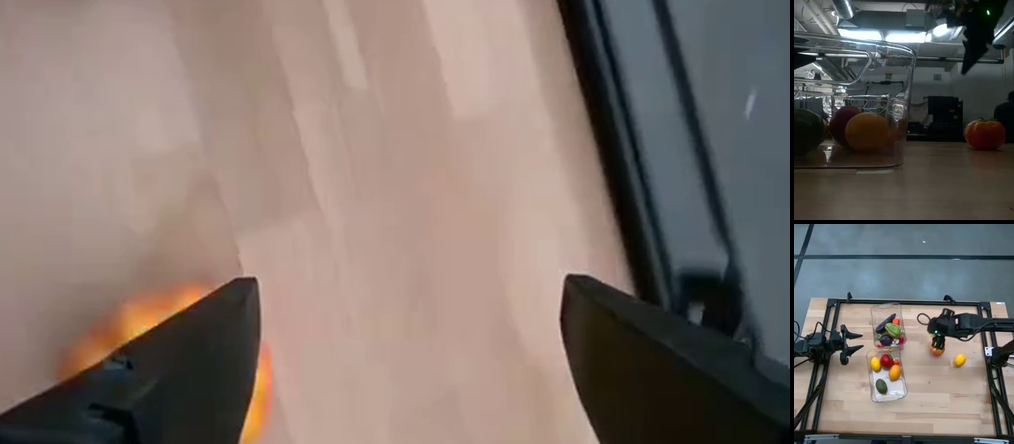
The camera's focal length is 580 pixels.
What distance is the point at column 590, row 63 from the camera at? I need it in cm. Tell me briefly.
Close to 39cm.
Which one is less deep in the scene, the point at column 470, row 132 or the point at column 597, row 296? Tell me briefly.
The point at column 597, row 296 is nearer.
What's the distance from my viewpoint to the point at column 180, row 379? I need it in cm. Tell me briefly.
It's roughly 7cm from the lens.
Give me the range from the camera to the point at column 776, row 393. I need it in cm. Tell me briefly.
Somewhere near 7cm.
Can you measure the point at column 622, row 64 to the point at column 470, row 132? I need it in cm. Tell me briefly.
It's about 12cm.
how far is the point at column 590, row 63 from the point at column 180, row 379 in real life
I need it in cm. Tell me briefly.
About 37cm apart.
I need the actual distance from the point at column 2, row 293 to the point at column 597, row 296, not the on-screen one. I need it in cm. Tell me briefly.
Around 24cm, point to point.
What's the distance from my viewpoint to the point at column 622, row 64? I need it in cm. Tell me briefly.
Its depth is about 39cm.
